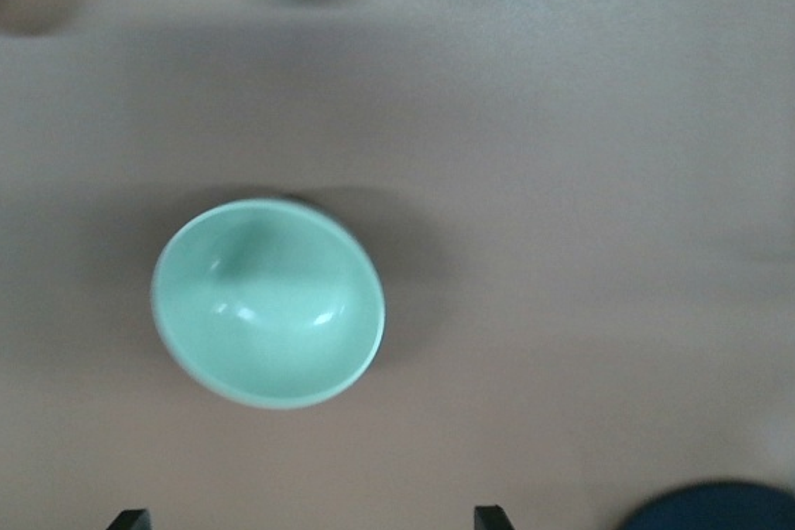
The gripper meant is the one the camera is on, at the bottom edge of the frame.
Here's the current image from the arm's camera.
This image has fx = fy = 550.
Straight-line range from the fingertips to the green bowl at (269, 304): 0.215 metres.
